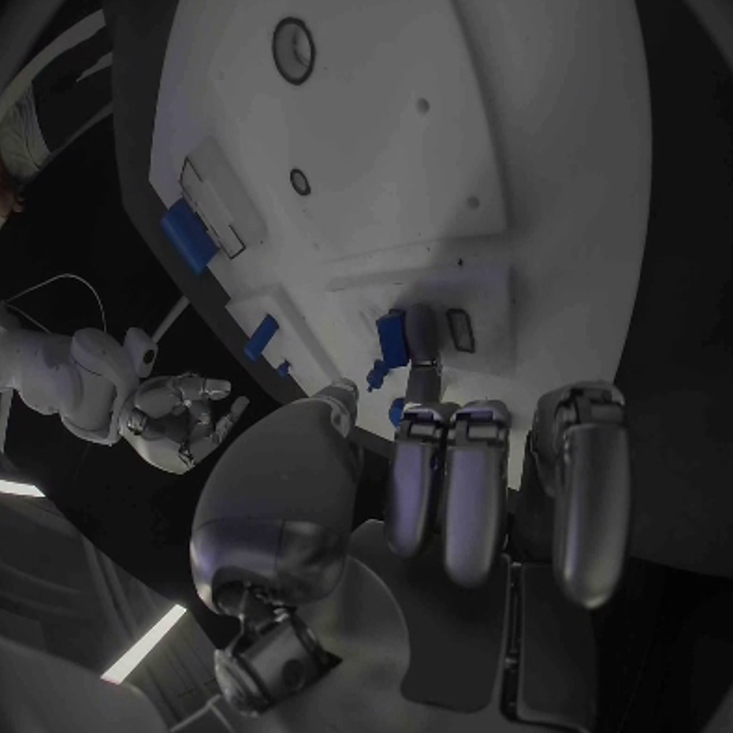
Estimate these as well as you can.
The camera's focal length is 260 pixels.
camera depth of the small blue plastic peg near column 391, row 332 (centimetres) = 12.8
pixel column 186, row 447 z distance from camera (centimetres) = 26.8
camera depth of pixel column 508, row 133 (centimetres) = 5.9
pixel column 454, row 196 to the small blue plastic peg near column 391, row 332 dist (centimetres) = 6.3
lens-to-pixel column 553, row 235 distance (centimetres) = 7.1
farther one between pixel column 350, row 114 and pixel column 198, row 291 = pixel column 198, row 291
deeper of pixel column 454, row 196 and pixel column 227, row 147 = pixel column 227, row 147
